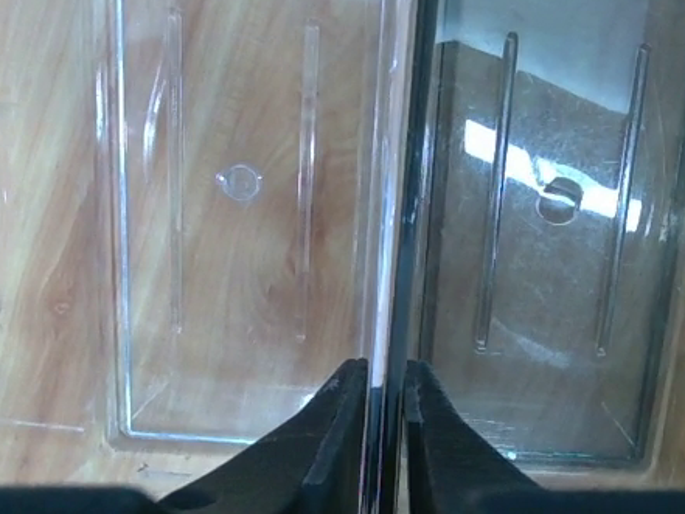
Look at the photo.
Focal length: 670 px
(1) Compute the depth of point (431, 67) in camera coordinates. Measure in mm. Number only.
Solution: 165
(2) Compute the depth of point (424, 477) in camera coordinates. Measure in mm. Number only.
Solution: 81
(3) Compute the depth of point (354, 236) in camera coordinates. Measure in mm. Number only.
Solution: 173
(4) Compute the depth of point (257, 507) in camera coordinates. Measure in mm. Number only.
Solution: 71
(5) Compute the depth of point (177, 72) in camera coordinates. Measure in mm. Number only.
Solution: 169
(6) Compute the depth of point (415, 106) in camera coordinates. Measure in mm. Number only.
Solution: 166
